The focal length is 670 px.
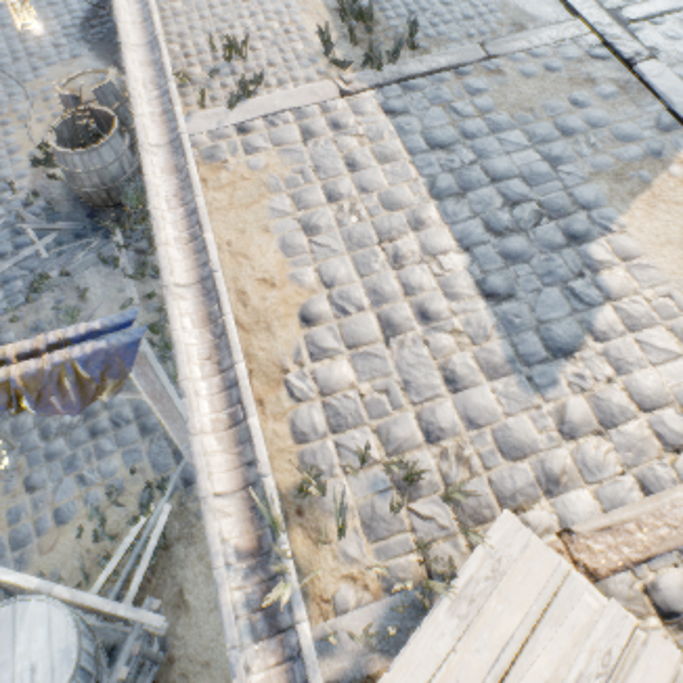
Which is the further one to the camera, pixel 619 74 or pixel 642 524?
pixel 619 74

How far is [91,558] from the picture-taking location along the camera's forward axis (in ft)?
23.7

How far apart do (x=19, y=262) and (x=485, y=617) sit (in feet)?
26.2

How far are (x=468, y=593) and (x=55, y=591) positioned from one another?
348 cm

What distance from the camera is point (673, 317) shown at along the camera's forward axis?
433 cm

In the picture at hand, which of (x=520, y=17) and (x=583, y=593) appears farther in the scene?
(x=520, y=17)

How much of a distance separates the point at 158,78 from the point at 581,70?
12.6 ft

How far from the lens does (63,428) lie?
26.1 ft

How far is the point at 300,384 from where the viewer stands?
431 centimetres

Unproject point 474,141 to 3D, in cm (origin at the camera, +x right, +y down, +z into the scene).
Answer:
(109, -165, 525)

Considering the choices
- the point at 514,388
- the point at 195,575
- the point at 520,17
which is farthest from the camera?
the point at 195,575

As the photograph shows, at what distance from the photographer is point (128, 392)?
220 inches

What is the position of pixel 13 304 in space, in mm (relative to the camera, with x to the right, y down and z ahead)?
(-4197, -544, 8768)

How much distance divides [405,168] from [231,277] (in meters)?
1.62

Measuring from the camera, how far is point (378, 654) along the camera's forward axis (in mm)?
3563

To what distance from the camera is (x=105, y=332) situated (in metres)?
4.93

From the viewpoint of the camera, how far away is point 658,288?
4.45m

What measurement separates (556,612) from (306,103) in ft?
13.8

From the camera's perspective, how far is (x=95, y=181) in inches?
356

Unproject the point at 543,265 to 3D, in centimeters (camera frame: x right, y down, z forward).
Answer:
(141, -56, 460)

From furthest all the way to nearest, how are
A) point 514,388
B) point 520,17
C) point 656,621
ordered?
point 520,17 → point 514,388 → point 656,621

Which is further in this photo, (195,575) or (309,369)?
(195,575)

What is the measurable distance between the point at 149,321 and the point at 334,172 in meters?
4.25
